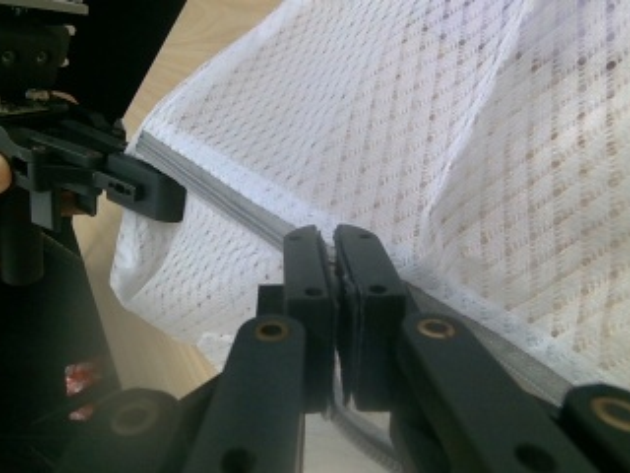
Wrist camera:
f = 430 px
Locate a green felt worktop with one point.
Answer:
I don't see the green felt worktop anywhere in the frame.
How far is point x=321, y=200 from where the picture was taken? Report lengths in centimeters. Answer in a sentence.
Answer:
It's 16.4 cm away.
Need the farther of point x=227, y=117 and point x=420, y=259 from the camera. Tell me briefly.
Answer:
Looks like point x=227, y=117.
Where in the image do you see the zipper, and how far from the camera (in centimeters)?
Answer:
x=207, y=188, 17.0 cm
